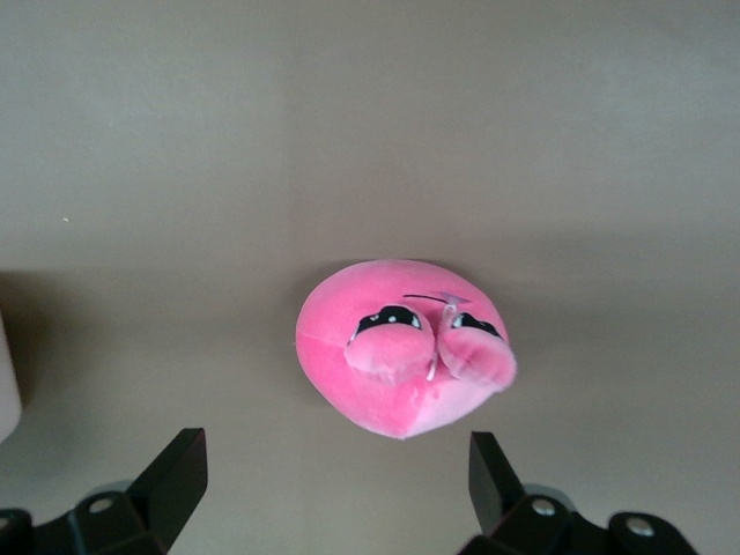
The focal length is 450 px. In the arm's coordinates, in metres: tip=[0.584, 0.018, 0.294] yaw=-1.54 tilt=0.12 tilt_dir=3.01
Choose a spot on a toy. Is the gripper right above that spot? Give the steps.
Toy: at (401, 343)
Going straight down, the gripper lands at: (358, 319)
Gap right in the picture ~ 0.027 m
Gap up in the picture ~ -0.003 m
Picture right, in the arm's axes = (cos(yaw), sin(yaw)) = (cos(-1.54), sin(-1.54)) = (0.031, -1.000)
Picture up, in the arm's axes = (-sin(yaw), cos(yaw)) = (1.000, 0.031)
Move = gap right * picture right + gap up * picture up = 0.027 * (0.031, -1.000) + (-0.003) * (1.000, 0.031) = (-0.002, -0.027) m
New position = tip + move = (0.584, 0.018) + (-0.002, -0.027) = (0.582, -0.009) m
Distance to move = sqrt((-0.002)**2 + (-0.027)**2) = 0.027 m
Lined up (within 0.02 m)? 0.027 >= 0.02, so no
